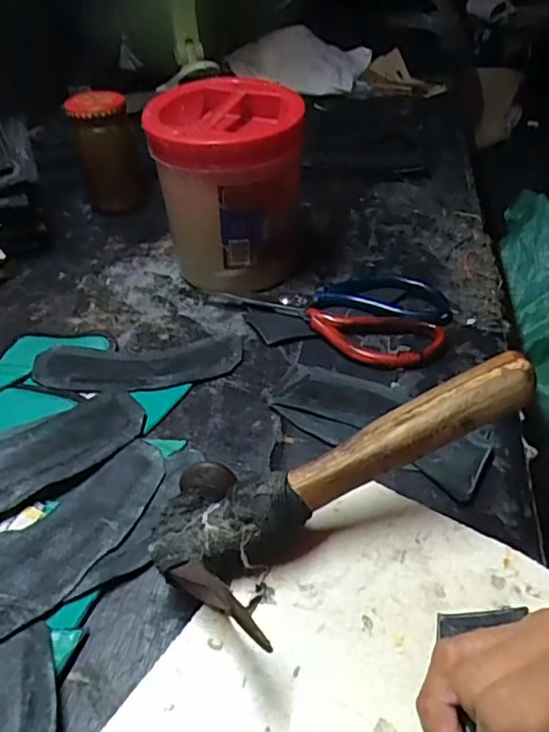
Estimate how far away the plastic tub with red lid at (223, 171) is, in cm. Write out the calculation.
Edges: (223, 76), (223, 292)
Real size across the line of sight ~ 17.6 cm
Size in the image = 292 - 76 = 216 px
Focal length ~ 570 px
Distance from the camera = focal length * real size / size in the image = 570 * 17.6 / 216 = 46.4 cm
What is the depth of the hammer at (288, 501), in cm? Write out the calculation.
Edges: (233, 620), (514, 351)
Real size across the line of sight ~ 17.9 cm
Size in the image = sqrt((514 - 233)**2 + (620 - 351)**2) = 389 px
Distance from the camera = focal length * real size / size in the image = 570 * 17.9 / 389 = 26.2 cm
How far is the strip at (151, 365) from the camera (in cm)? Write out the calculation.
Edges: (31, 373), (242, 360)
Real size across the line of sight ~ 15.3 cm
Size in the image = sqrt((242 - 31)**2 + (373 - 360)**2) = 211 px
Distance from the camera = focal length * real size / size in the image = 570 * 15.3 / 211 = 41.3 cm
